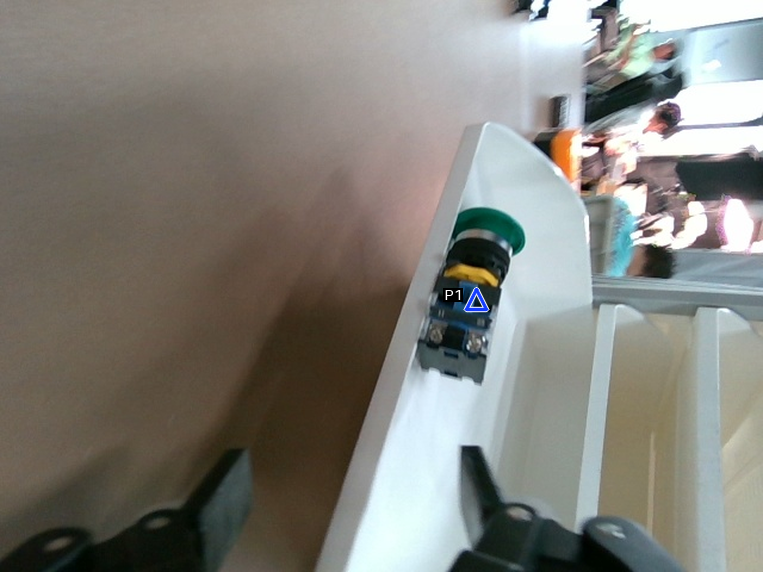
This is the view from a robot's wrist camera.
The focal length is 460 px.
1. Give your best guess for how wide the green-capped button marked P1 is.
That'd be about 2.7 cm.
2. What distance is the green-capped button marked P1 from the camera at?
19.2 cm.
